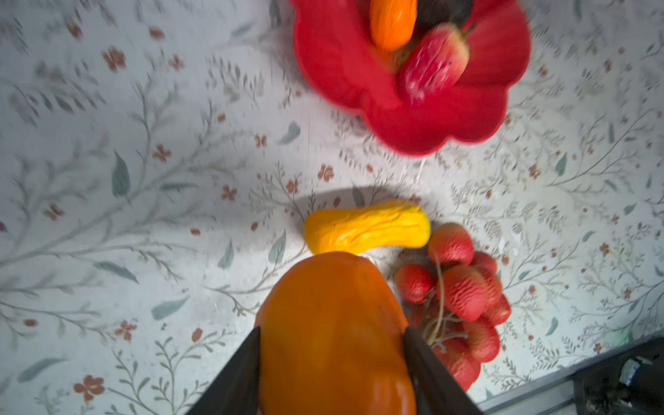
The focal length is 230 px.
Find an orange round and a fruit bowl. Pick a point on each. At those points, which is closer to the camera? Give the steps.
Orange round: at (330, 319), depth ~ 7.7 cm
Fruit bowl: at (342, 68), depth ~ 23.7 cm
Depths: 7.7 < 23.7
Closer to the camera: orange round
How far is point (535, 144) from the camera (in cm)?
30.4
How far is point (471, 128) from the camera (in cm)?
23.3
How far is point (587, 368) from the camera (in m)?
0.319
